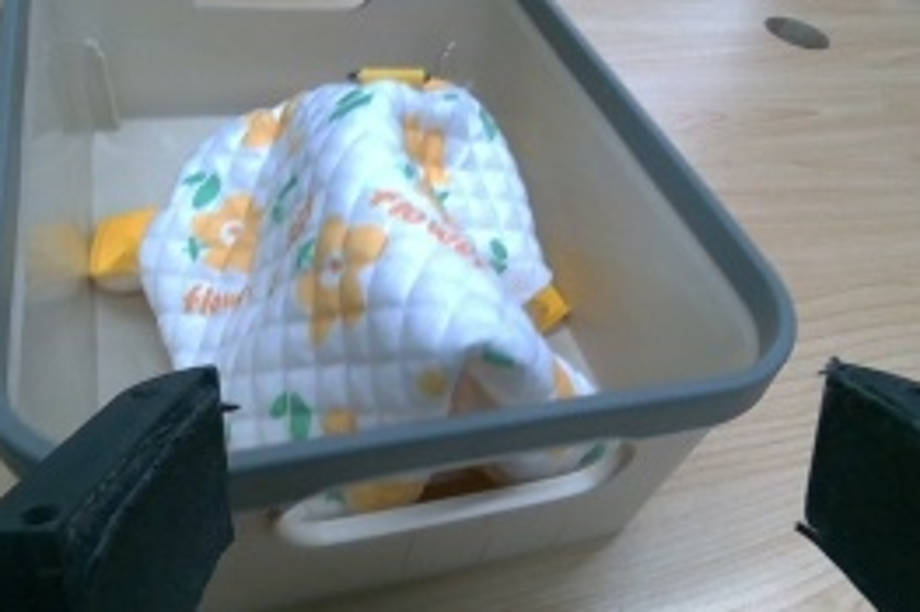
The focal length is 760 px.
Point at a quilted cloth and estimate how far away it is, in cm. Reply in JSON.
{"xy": [344, 271], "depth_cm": 17.5}
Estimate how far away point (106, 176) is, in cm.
31.9
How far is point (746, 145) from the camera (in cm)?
43.2
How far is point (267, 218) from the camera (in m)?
0.227
